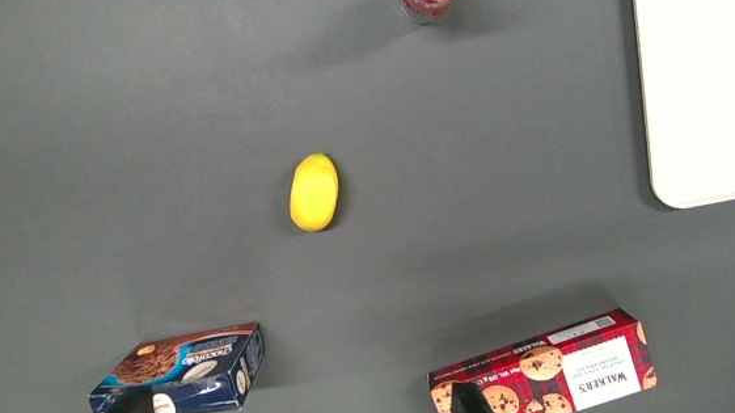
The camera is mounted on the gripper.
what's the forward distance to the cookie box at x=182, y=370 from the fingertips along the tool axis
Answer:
28.6 cm
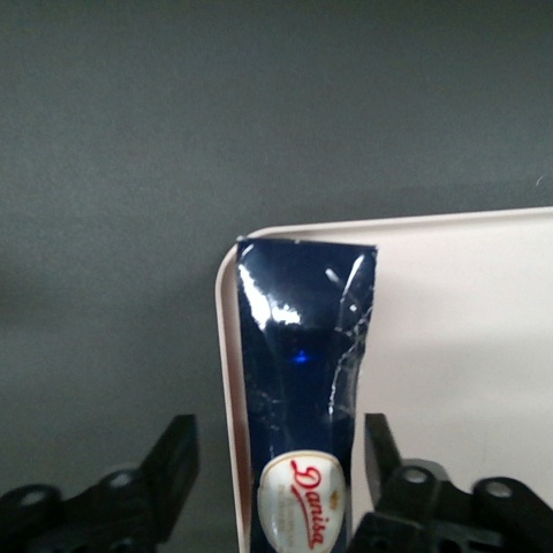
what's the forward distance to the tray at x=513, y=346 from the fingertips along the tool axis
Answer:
11.8 cm
